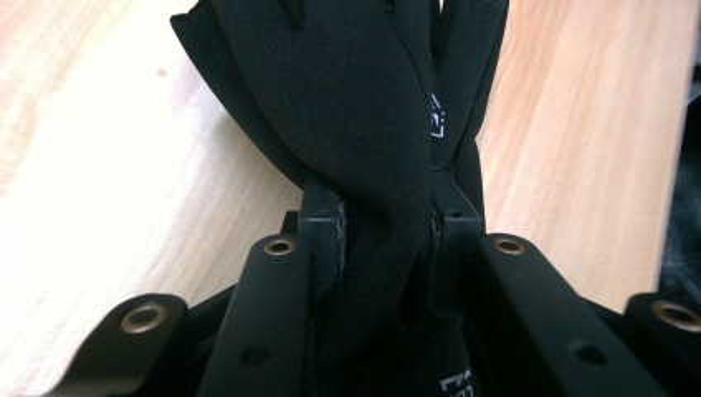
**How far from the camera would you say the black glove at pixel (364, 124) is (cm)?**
About 9.4 cm from the camera.

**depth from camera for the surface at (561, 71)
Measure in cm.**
About 18.7 cm from the camera.

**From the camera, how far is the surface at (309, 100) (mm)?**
Maybe 93 mm.

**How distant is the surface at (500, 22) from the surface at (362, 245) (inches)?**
Around 3.9 in, point to point.

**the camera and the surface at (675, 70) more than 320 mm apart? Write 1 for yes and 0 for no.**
0

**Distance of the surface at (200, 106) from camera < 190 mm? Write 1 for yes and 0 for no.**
1

